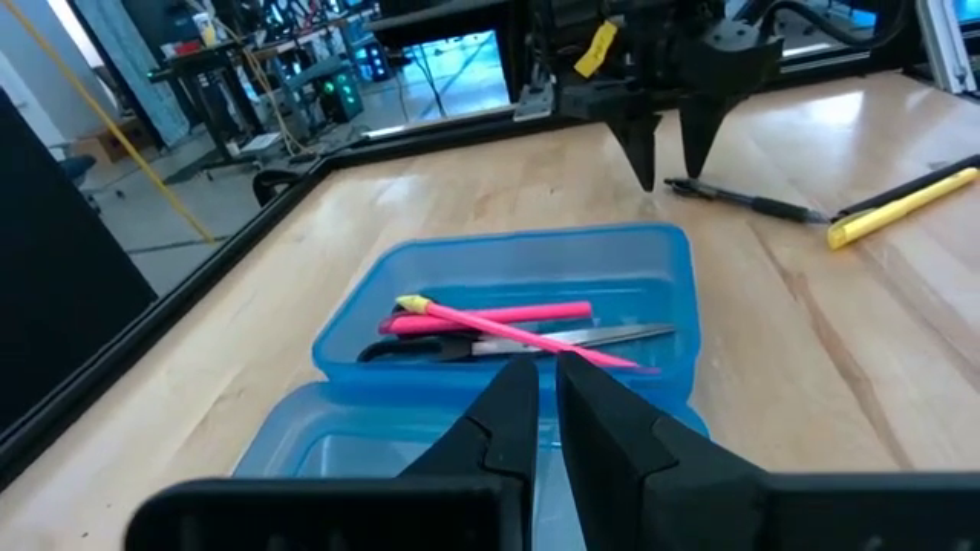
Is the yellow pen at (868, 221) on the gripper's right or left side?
Right
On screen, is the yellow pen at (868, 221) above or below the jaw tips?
Above
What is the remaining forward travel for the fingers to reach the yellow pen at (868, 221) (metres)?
~0.223 metres
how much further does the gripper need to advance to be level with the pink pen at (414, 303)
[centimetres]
~20.5 centimetres
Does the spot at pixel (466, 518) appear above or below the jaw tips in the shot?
Below
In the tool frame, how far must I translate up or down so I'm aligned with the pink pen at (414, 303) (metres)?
0.070 metres down
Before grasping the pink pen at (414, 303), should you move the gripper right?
Nope
